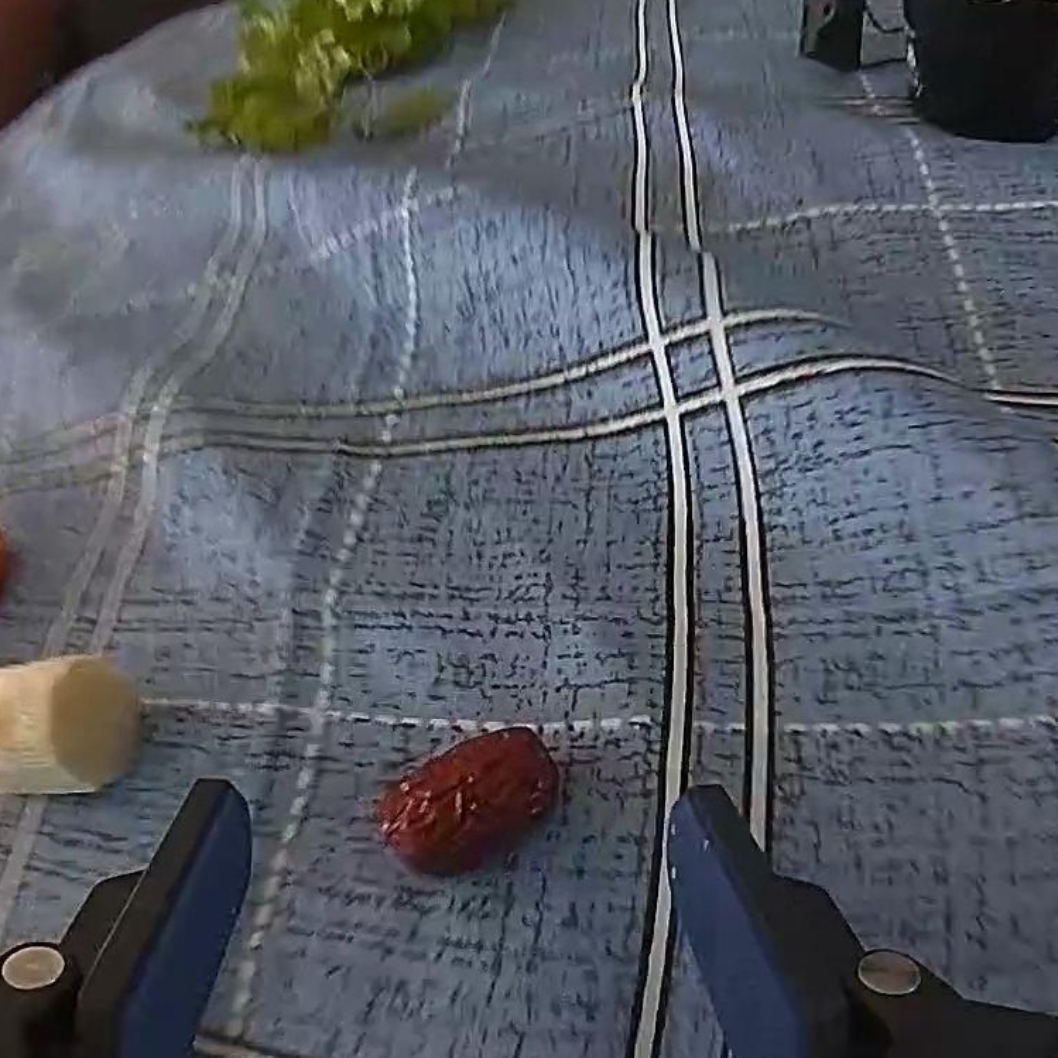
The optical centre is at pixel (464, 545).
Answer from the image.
Where is the black cup located with respect to the camera? Answer as x, y, z in cm, with axes x forward, y left, z up.
19.0, -16.0, 15.7
xyz of the red date relative to the camera, in cm, axes x forward, y left, z up.
13.4, -0.2, -3.6
